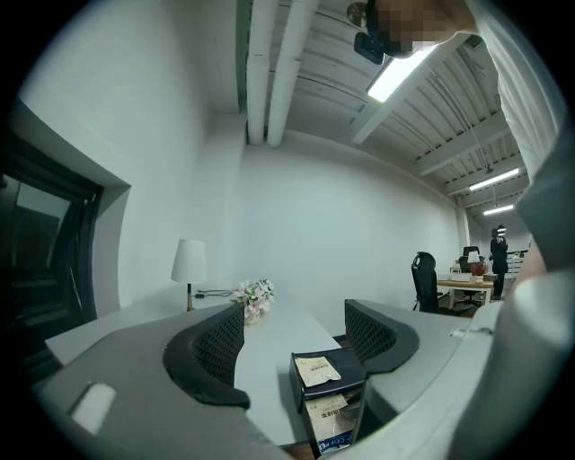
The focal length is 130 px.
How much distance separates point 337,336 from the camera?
4.393 ft

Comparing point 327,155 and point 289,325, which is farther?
point 327,155

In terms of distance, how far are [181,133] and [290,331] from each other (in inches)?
58.04

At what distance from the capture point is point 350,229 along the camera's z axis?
1.52m

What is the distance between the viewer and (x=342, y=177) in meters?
1.58

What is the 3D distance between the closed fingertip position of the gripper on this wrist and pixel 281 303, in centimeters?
90.5

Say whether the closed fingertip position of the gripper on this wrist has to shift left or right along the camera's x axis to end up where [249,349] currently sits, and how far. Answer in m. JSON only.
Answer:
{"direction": "left", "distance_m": 0.148}

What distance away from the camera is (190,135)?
0.86 meters

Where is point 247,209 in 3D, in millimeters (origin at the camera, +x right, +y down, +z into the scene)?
(-421, -214, 1341)

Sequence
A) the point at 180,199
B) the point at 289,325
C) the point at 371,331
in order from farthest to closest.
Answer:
the point at 180,199, the point at 289,325, the point at 371,331

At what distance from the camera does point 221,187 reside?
1.12 metres

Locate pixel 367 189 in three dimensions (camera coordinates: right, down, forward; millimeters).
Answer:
(1066, -562, 1637)

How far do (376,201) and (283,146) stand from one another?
1421 mm

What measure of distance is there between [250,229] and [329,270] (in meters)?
0.95

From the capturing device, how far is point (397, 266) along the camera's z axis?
1.60 metres

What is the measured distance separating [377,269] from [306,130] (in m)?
1.99

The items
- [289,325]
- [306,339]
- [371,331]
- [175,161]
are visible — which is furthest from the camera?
[175,161]

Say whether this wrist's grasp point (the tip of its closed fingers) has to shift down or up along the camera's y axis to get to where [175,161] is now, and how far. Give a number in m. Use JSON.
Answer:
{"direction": "up", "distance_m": 0.577}

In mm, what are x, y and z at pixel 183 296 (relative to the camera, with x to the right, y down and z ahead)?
(-694, 439, 711)

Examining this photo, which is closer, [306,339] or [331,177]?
[306,339]

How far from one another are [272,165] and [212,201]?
774 millimetres

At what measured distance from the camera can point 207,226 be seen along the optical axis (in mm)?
1057

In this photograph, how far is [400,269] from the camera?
1.61 m

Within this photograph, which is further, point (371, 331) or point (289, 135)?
point (289, 135)

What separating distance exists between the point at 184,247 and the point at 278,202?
105.4cm

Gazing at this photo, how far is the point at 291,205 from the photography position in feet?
4.68

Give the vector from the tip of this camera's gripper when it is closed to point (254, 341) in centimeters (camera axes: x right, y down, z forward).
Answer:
(-14.1, 38.1, 32.3)
